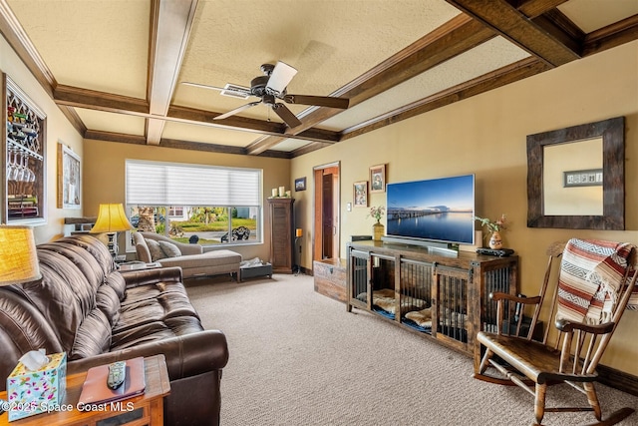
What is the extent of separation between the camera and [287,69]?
2.24m

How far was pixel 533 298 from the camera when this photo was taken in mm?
2219

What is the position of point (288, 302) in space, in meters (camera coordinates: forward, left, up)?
(4.13, 0.41, -1.21)

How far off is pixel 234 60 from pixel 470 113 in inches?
91.1

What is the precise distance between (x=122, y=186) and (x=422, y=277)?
4.95m

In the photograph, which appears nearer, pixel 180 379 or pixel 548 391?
pixel 180 379

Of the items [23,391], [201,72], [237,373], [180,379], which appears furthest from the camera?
[201,72]

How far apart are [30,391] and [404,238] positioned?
3.16 meters

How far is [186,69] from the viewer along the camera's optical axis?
2777 mm

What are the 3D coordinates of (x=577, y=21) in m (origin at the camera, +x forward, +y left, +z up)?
(2.08, -1.76, 1.31)

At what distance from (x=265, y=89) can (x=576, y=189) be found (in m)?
2.58

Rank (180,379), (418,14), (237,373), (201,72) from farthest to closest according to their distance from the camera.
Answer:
(201,72) > (237,373) > (418,14) > (180,379)

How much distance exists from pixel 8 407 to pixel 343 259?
3922mm

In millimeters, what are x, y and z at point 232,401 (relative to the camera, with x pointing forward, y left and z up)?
(2021, 571, -1248)

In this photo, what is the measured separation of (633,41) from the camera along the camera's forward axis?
2.06 meters

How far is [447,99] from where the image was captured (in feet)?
10.7

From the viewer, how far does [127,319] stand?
2.24m

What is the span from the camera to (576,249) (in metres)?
2.13

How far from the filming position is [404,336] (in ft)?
9.94

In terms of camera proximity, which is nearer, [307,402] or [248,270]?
[307,402]

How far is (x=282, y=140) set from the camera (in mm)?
4988

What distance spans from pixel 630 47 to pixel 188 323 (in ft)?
11.8

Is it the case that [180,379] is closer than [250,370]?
Yes
